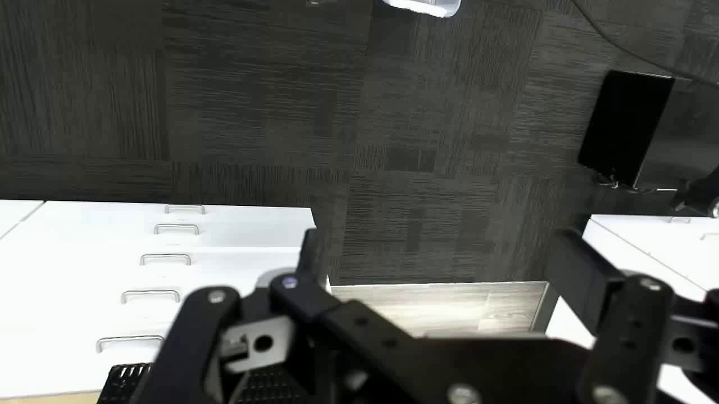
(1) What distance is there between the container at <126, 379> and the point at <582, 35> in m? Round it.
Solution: I'd say 1.7 m.
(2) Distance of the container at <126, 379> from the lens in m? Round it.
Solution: That's 0.5 m.
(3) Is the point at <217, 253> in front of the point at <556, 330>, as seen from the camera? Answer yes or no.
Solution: Yes
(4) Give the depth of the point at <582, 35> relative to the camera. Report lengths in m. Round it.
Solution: It's roughly 1.5 m from the lens.
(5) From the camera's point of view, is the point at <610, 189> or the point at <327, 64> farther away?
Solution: The point at <610, 189> is farther.
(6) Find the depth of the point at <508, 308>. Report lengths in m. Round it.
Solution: Roughly 2.0 m from the viewpoint.
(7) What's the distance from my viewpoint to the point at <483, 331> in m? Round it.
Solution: The camera is 2.0 m from the point at <483, 331>.
